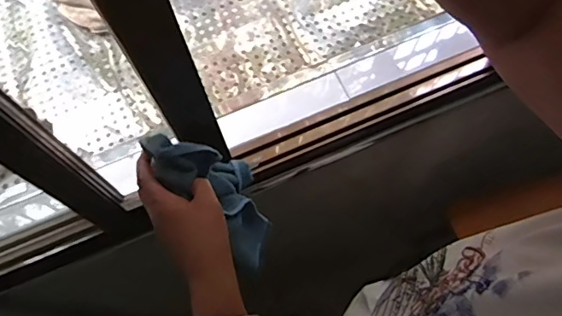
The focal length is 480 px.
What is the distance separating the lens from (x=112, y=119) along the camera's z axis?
81.4 centimetres

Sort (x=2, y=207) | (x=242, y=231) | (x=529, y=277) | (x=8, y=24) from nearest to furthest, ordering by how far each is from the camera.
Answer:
(x=529, y=277) → (x=242, y=231) → (x=2, y=207) → (x=8, y=24)

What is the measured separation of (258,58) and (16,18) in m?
0.466

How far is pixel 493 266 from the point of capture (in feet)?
1.011

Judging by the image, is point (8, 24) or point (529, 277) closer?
point (529, 277)

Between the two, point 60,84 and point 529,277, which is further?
point 60,84

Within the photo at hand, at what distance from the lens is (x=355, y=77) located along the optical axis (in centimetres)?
81.4

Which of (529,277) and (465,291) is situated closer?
(529,277)

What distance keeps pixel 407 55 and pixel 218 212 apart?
483 mm

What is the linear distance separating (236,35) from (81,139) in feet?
1.065

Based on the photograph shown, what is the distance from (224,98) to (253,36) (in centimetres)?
13.5

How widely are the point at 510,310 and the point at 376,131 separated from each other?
57.3cm

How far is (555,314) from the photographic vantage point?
25.0 centimetres

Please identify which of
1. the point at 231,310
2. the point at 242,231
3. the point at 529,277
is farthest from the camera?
the point at 242,231

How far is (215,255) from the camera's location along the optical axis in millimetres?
431

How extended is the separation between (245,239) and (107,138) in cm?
36.2

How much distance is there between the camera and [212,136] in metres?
0.560

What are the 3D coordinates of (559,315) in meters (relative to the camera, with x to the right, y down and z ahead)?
(0.145, 0.082, 0.249)

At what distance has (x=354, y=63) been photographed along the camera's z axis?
0.816 meters

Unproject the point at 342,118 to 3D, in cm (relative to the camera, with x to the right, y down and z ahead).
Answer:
(10.7, -6.8, 82.3)

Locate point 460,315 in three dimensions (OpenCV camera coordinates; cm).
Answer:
(11.0, 9.7, 29.3)

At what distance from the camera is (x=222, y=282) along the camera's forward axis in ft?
1.398

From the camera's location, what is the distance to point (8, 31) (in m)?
0.893
